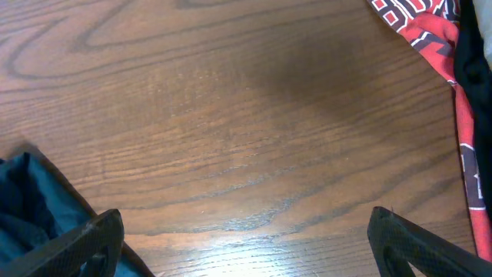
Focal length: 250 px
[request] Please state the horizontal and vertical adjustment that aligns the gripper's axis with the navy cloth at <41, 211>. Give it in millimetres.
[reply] left by 224 / down by 117
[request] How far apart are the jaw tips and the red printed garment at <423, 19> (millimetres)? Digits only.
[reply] 217
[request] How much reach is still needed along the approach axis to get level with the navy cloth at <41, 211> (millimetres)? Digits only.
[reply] 141
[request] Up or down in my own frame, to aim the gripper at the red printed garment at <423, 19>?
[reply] up
